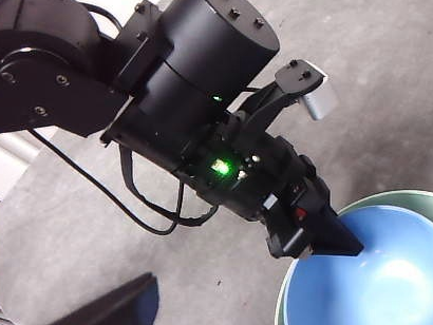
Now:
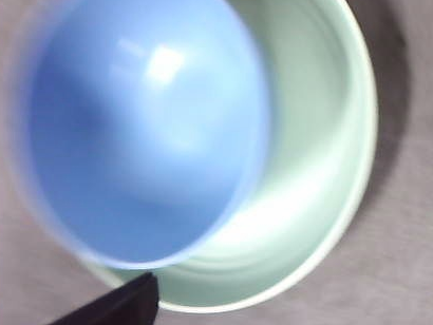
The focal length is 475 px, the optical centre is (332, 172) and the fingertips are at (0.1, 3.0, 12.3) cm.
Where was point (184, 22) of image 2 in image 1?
[411, 249]
